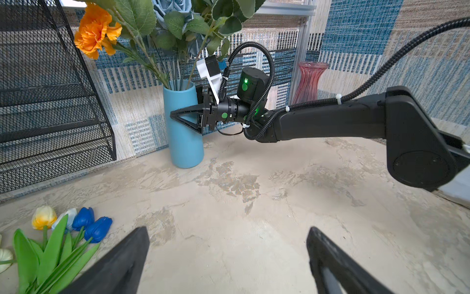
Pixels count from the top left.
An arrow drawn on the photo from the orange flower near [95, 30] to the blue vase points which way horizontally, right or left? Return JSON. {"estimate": "right"}
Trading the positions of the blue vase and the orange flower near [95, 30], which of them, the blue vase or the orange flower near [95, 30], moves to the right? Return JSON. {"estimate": "the orange flower"}
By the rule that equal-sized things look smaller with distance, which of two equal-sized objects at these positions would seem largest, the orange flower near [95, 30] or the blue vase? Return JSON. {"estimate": "the orange flower"}
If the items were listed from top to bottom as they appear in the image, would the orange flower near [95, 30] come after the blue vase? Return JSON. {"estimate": "no"}
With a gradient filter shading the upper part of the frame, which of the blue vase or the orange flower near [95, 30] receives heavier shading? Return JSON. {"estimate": "the orange flower"}
